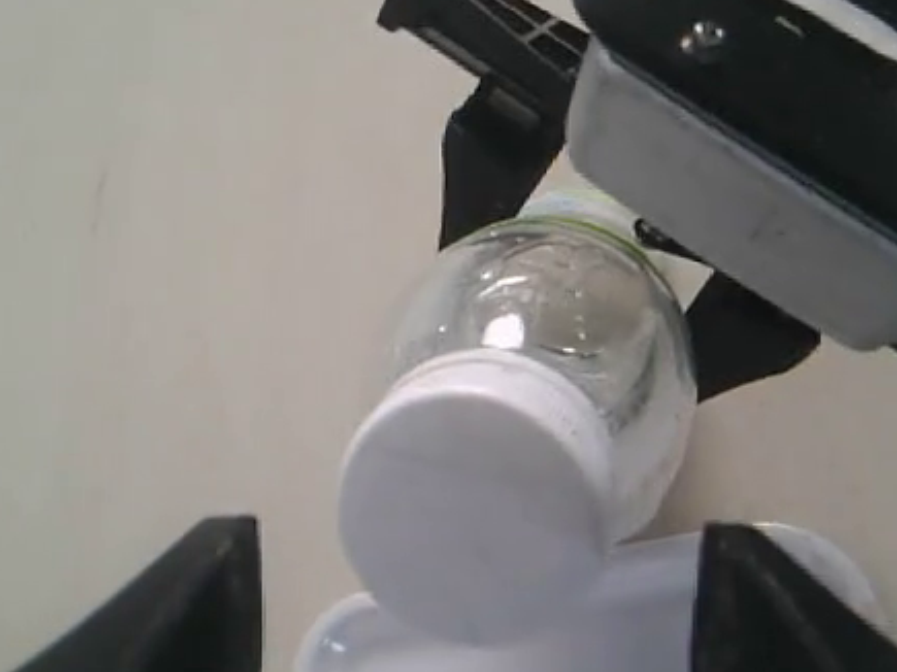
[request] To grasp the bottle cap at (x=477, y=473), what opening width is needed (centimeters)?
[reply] 3.9 centimeters
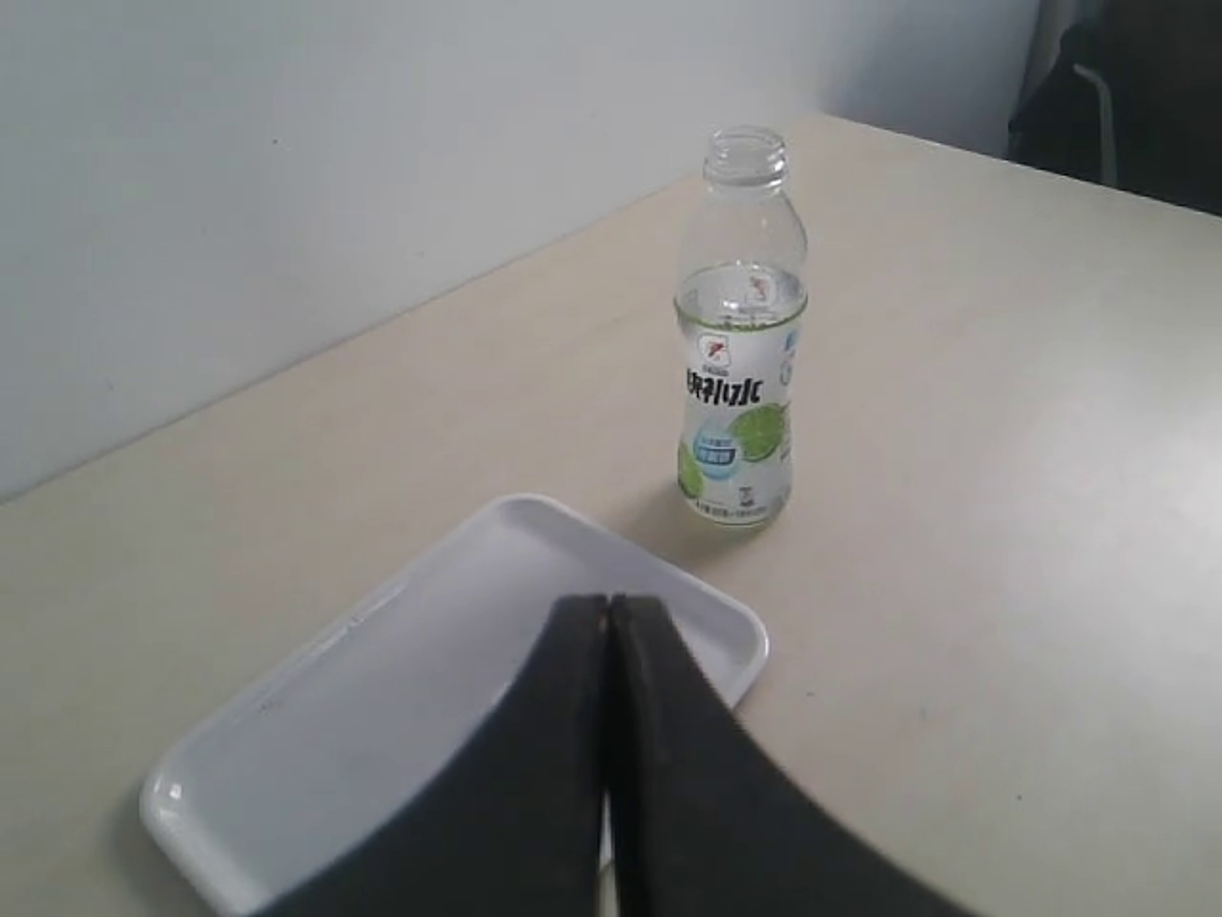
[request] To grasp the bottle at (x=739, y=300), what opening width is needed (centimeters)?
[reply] 5.8 centimeters
